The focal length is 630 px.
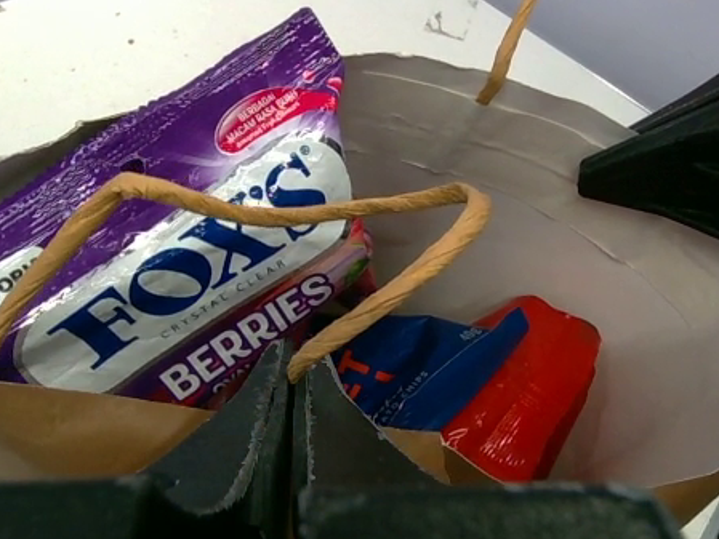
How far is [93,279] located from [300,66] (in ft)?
0.261

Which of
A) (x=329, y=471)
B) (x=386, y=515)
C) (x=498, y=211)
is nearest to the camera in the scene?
(x=386, y=515)

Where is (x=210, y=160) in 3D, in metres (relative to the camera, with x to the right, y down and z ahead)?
(-0.039, -0.029, 0.162)

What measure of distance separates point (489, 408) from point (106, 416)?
5.03 inches

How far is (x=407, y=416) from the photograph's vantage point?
206 millimetres

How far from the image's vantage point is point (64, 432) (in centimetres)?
13.1

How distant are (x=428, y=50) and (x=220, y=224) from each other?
21.22 inches

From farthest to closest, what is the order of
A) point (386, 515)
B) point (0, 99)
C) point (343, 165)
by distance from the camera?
point (0, 99), point (343, 165), point (386, 515)

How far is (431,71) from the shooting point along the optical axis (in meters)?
0.205

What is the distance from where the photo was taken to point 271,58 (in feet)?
0.570

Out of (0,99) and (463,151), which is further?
(0,99)

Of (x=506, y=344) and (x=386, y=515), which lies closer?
(x=386, y=515)

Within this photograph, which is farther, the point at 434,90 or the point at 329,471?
the point at 434,90

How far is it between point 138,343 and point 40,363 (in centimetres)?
2.3

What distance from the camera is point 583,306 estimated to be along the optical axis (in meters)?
0.236

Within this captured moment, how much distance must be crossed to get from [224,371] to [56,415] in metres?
0.047

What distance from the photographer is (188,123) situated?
0.552 feet

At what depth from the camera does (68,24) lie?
1.784 feet

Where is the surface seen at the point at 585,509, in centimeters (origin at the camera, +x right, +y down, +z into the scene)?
(1.2, 1.3, 3.4)

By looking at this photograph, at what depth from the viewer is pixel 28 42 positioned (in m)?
0.522

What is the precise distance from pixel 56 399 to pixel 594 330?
0.184 meters

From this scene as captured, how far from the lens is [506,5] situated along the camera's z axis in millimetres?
754

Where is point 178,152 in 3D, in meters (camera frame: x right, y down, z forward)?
(-0.049, -0.031, 0.165)
